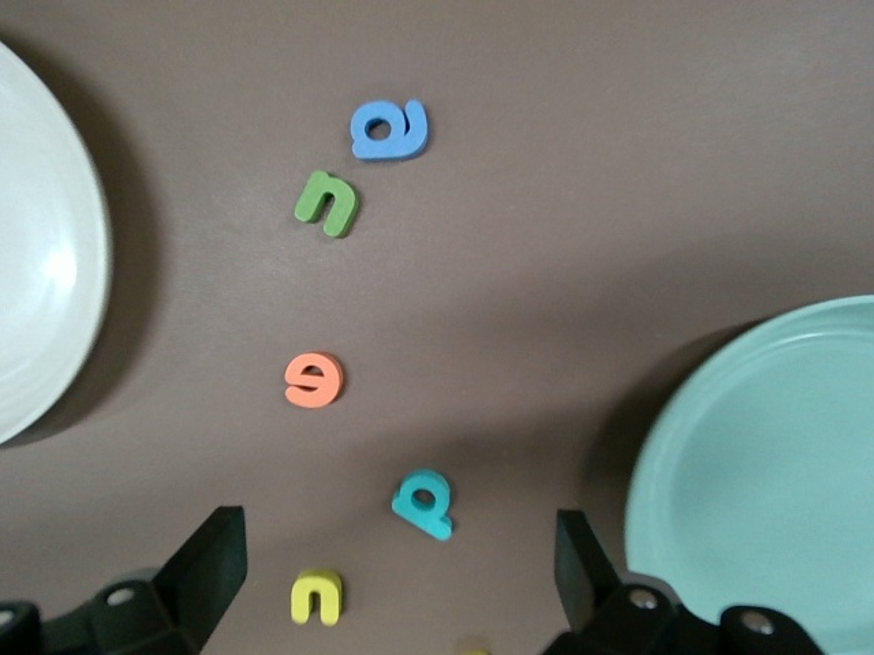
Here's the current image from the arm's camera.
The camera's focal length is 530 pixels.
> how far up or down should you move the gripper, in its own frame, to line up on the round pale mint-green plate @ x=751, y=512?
Shift 1.4 inches down.
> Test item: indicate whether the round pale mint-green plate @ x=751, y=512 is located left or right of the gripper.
Right, I think.
